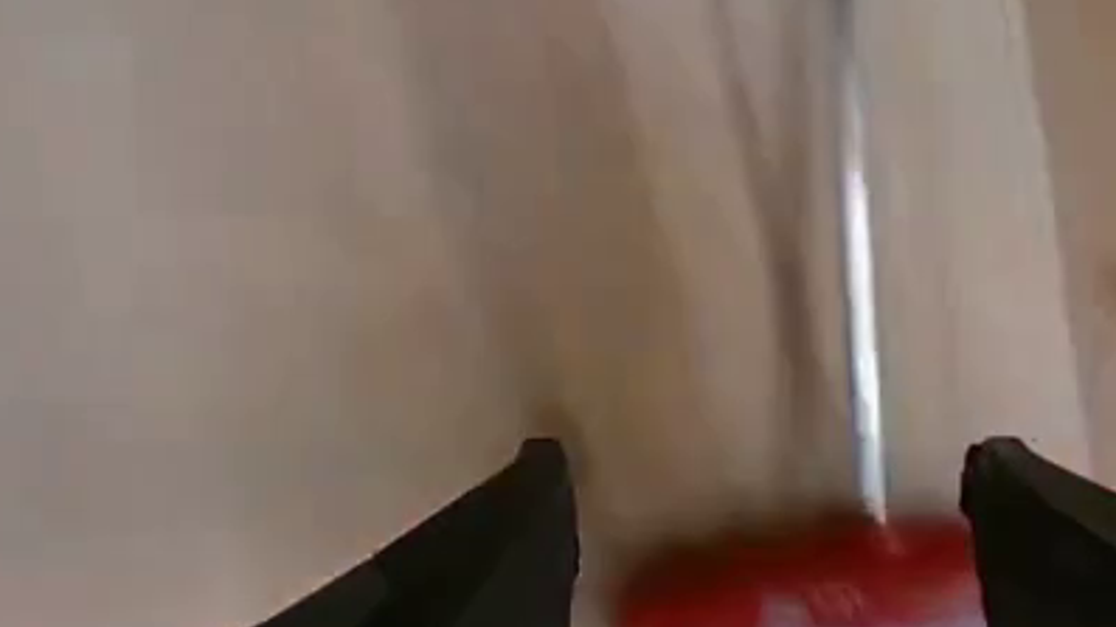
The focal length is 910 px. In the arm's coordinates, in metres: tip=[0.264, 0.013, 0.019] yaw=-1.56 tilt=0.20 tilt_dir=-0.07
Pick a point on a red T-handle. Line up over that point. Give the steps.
Red T-handle: pixel (819, 614)
Going straight down, the gripper lands at: (755, 410)
Gap right in the picture ≈ 0.009 m
Gap up in the picture ≈ -0.026 m
Picture right, in the arm's axes = (cos(yaw), sin(yaw)) = (cos(-1.56), sin(-1.56)) = (0.011, -1.000)
Picture up, in the arm's axes = (-sin(yaw), cos(yaw)) = (1.000, 0.011)
Move = gap right × picture right + gap up × picture up = 0.009 × (0.011, -1.000) + (-0.026) × (1.000, 0.011) = (-0.026, -0.009) m
Target = tip + move = (0.264, 0.013) + (-0.026, -0.009) = (0.238, 0.004) m
Length of the move = √((-0.026)² + (-0.009)²) = 0.028 m
Lined up before the move (within 0.02 m)? 0.028 ≥ 0.02, so no
